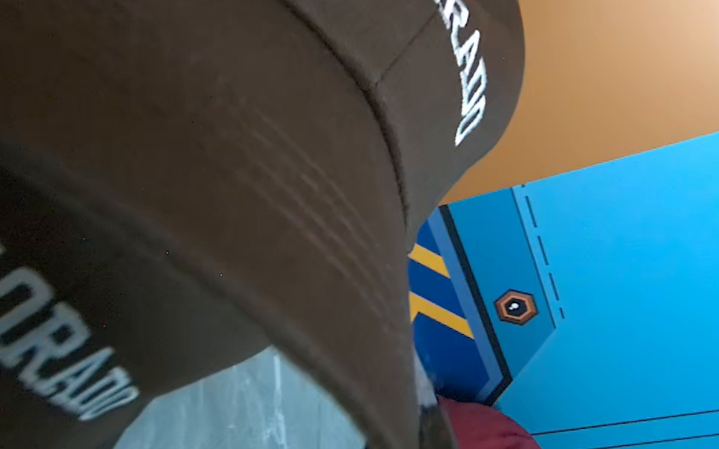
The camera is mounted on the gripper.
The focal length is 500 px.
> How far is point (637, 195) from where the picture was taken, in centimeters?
43.9 cm
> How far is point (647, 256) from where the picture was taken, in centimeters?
47.0 cm
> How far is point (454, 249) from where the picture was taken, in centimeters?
51.2 cm
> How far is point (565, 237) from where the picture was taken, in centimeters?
47.8 cm
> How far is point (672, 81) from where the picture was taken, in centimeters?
37.7 cm
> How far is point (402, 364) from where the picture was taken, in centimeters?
7.5 cm
